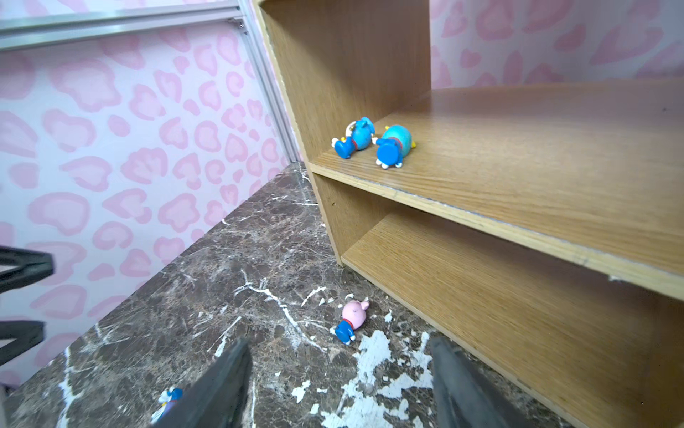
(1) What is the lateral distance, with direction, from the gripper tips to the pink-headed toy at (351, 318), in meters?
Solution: 0.013 meters to the right, more or less.
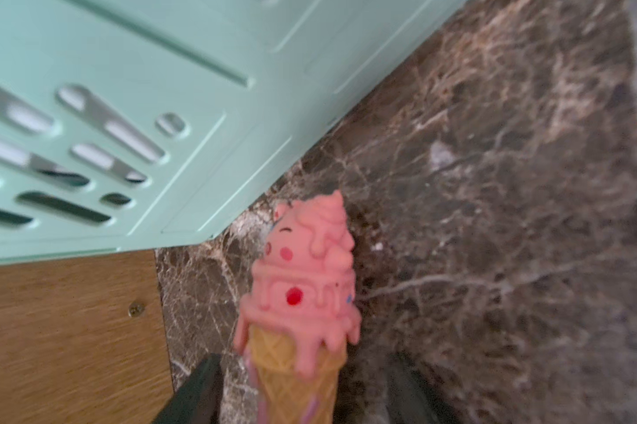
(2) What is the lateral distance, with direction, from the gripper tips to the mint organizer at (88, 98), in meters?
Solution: 0.043 meters to the left, more or less.
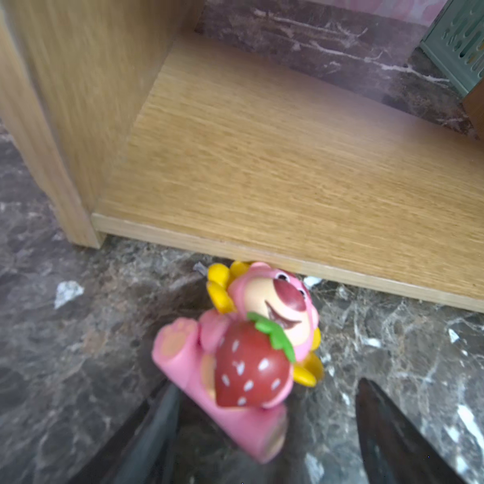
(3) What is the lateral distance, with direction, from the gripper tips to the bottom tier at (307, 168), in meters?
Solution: 0.022 meters to the right, more or less.
